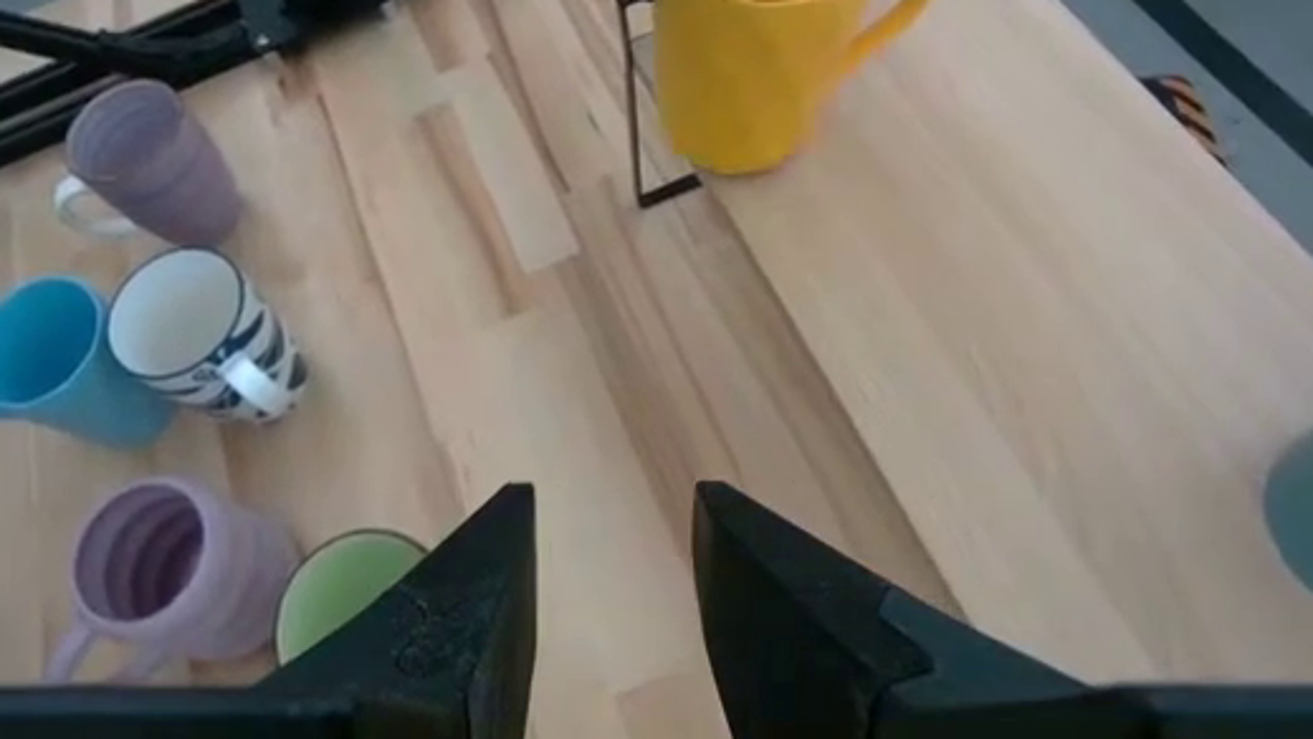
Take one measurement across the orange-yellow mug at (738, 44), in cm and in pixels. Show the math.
Real size ≈ 9.1 cm
Edges: (653, 44), (886, 44)
Size in pixels = 886 − 653 = 233 px
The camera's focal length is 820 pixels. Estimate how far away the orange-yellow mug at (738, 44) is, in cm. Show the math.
Depth = focal length × real size ÷ size in pixels = 820 × 9.1 ÷ 233 = 32.0 cm
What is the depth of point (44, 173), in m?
0.688
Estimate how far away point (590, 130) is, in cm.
60.6
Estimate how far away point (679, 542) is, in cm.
47.2
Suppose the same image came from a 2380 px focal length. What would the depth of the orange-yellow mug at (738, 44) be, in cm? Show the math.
Depth = focal length × real size ÷ size in pixels = 2380 × 9.1 ÷ 233 = 93.0 cm
